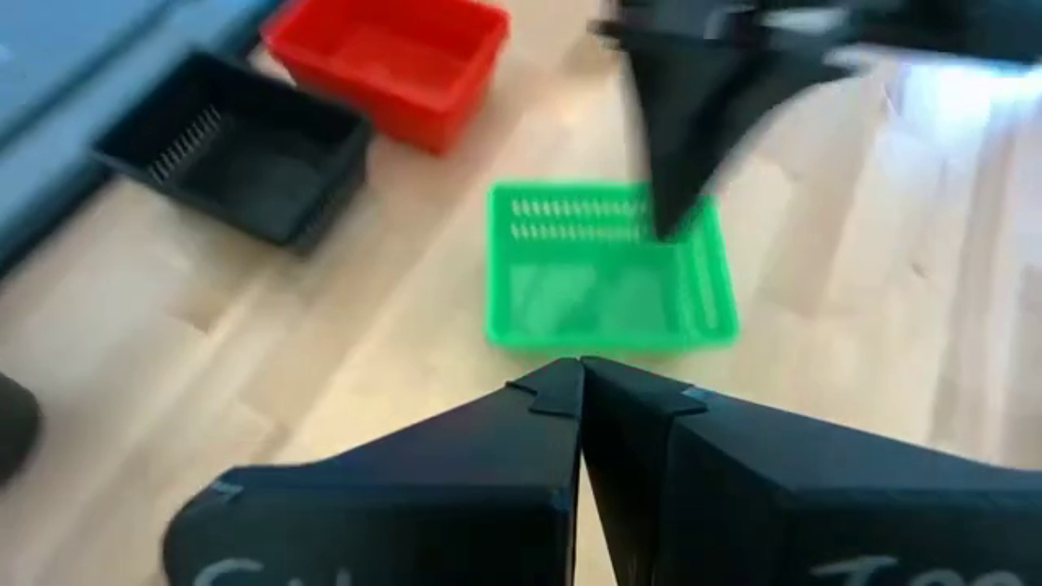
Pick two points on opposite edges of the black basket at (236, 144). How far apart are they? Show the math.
Actual size ≈ 15.4 cm
Opposite edges: (145, 99), (350, 194)
Size in the image = √((350 − 145)² + (194 − 99)²) = 226 px
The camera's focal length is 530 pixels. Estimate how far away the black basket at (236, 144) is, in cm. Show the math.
Distance from the camera = focal length × actual size ÷ size in the image = 530 × 15.4 ÷ 226 = 36.1 cm
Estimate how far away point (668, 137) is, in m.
0.172
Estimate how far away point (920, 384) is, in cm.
34.7
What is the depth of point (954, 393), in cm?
34.6
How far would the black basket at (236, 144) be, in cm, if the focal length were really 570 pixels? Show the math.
Distance from the camera = focal length × actual size ÷ size in the image = 570 × 15.4 ÷ 226 = 38.8 cm
